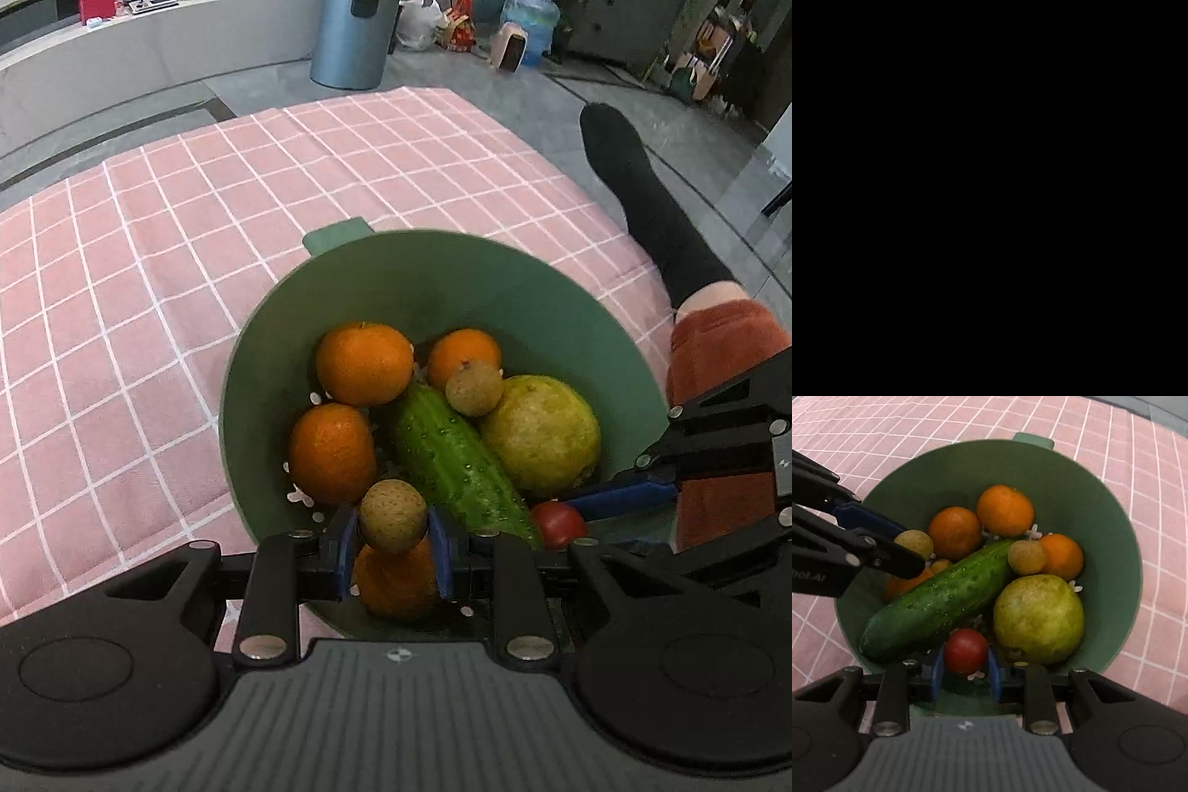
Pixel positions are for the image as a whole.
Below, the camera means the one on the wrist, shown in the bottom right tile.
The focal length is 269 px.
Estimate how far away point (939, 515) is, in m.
0.21
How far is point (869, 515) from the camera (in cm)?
15.5
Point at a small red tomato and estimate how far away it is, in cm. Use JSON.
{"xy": [965, 651], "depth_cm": 13.5}
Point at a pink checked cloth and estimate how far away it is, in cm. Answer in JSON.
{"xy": [1185, 525], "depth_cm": 21.9}
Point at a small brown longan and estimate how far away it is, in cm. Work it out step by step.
Position in the image: (1027, 558)
Edge pixels: (1008, 559), (1047, 555)
Span in pixels = sqrt((1047 - 1008)^2 + (559 - 555)^2) = 39 px
Actual span: about 2.6 cm
Distance = focal length * actual span / span in pixels = 269 * 2.6 / 39 = 17.9 cm
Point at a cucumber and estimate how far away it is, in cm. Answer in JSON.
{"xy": [938, 599], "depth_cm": 14.9}
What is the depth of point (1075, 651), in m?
0.15
